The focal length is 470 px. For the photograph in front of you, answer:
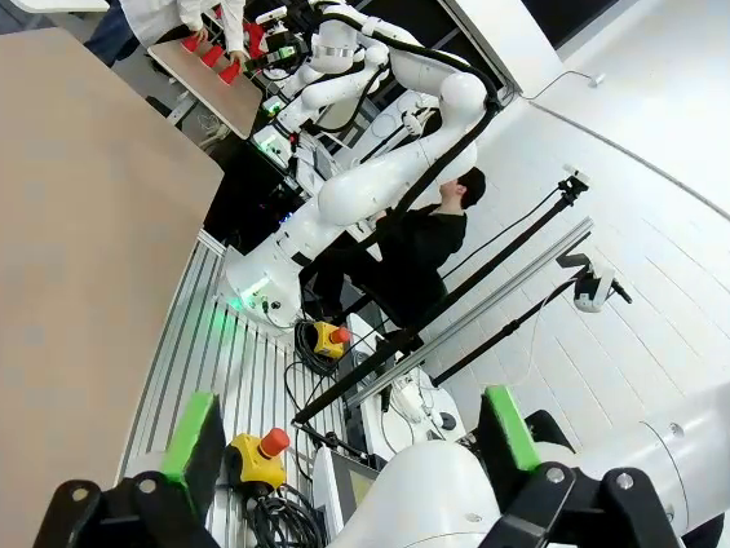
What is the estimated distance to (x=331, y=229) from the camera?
3.333ft

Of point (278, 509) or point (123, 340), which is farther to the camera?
point (278, 509)

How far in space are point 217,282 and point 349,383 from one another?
42.3 centimetres

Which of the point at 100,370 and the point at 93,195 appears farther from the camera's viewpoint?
the point at 93,195

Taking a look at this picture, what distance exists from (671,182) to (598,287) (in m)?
1.490

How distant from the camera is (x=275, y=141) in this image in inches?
82.94

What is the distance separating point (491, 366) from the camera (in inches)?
91.76

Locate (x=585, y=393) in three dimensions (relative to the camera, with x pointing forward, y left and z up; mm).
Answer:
(1841, -959, -517)

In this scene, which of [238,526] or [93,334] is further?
[238,526]

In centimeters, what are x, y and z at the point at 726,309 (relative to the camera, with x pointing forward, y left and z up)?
(150.0, -146.7, -14.5)

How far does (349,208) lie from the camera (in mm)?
964

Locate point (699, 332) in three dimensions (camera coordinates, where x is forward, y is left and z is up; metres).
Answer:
(1.558, -1.359, -0.239)

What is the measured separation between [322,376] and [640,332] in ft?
4.771

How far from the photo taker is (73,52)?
84.7 centimetres

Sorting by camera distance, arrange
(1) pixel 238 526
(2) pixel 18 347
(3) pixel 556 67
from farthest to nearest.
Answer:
(3) pixel 556 67 > (1) pixel 238 526 > (2) pixel 18 347

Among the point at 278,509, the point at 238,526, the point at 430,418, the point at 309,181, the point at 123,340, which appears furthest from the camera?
the point at 309,181

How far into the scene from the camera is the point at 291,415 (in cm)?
92.1

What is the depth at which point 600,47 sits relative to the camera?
10.344 feet

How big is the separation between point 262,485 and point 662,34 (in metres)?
3.689

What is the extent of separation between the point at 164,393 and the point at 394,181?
602 millimetres

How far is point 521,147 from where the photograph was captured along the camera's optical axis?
326.8 cm

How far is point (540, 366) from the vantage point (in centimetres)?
210.6

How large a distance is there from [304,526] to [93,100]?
35.37 inches
